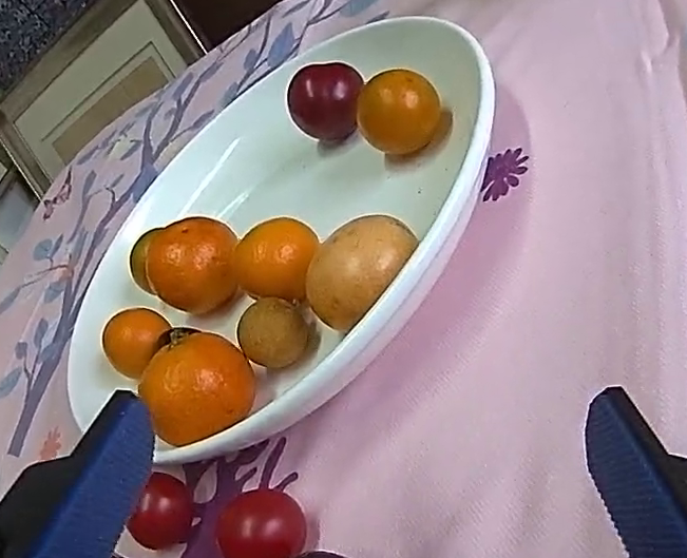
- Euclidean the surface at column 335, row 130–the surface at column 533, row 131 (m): 0.108
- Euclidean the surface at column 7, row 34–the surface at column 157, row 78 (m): 0.518
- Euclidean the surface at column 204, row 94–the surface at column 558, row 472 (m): 0.459
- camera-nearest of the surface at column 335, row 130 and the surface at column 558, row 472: surface at column 558, row 472
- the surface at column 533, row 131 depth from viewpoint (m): 0.256
